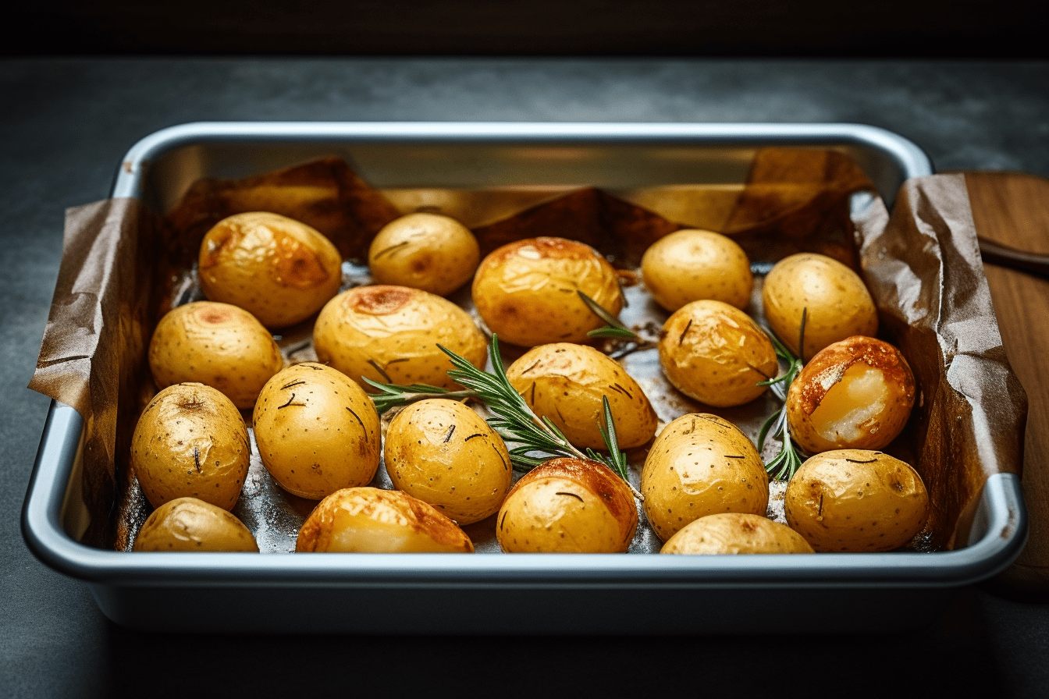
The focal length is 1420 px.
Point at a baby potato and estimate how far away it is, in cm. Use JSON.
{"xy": [378, 525], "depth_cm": 45.2}
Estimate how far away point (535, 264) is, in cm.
56.1
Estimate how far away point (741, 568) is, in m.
0.435
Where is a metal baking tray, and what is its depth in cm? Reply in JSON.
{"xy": [499, 577], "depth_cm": 43.5}
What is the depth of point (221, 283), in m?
0.566
